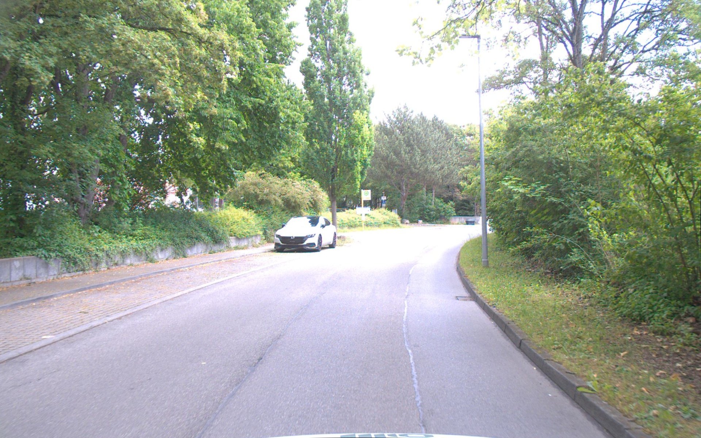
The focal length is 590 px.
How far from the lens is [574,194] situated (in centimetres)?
1239

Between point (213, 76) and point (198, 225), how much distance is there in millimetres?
10112

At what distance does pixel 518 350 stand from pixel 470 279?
665cm

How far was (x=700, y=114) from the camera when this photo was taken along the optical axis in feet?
24.1

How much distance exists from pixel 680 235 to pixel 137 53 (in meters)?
8.60

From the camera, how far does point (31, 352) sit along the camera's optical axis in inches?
251

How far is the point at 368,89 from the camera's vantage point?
31.7 m

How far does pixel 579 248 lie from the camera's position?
11.3 metres

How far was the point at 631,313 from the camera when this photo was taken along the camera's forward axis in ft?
25.6

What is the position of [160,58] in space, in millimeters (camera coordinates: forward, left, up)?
(9826, 3262, 2499)

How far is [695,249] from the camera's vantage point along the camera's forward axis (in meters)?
8.09

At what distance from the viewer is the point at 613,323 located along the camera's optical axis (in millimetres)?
7299

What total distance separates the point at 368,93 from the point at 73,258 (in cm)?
2054

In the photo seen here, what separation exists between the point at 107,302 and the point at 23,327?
2.10 m

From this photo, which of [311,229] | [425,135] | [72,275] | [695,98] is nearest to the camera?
[695,98]

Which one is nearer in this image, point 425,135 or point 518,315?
point 518,315

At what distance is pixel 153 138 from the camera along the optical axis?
2203 cm

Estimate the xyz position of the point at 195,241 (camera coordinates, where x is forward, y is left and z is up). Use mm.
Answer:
(20517, 5592, -844)

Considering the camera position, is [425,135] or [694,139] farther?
[425,135]

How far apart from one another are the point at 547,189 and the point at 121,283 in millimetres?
9859

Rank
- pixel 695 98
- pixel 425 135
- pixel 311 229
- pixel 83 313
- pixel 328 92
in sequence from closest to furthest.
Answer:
pixel 695 98 → pixel 83 313 → pixel 311 229 → pixel 328 92 → pixel 425 135

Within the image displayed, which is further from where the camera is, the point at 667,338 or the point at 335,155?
the point at 335,155

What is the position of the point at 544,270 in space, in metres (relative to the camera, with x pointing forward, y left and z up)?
(13.47, -4.29, -1.21)
